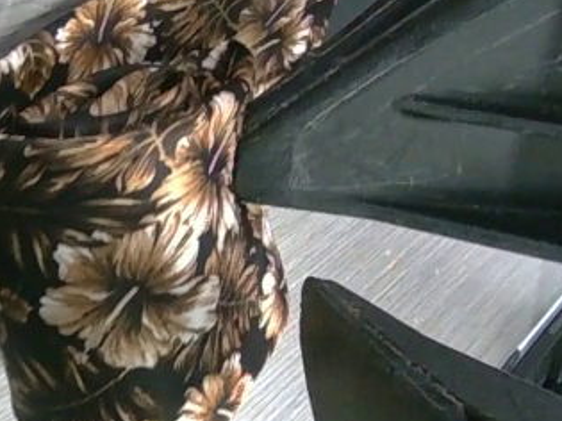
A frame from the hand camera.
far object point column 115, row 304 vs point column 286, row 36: Point column 286, row 36
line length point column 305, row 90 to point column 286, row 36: 2 inches
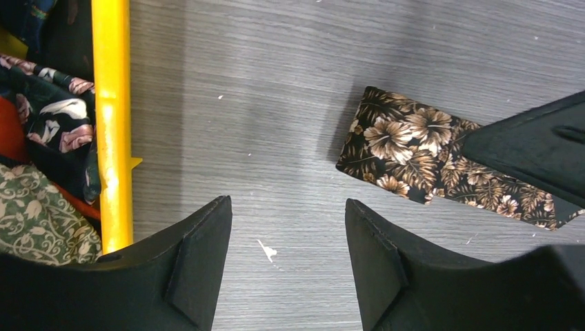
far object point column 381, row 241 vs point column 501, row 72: Point column 501, row 72
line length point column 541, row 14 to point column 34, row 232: 14 inches
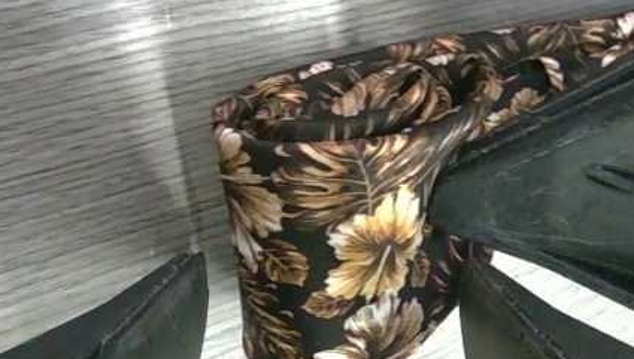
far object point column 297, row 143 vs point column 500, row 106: Point column 500, row 106
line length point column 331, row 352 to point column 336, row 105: 2 inches
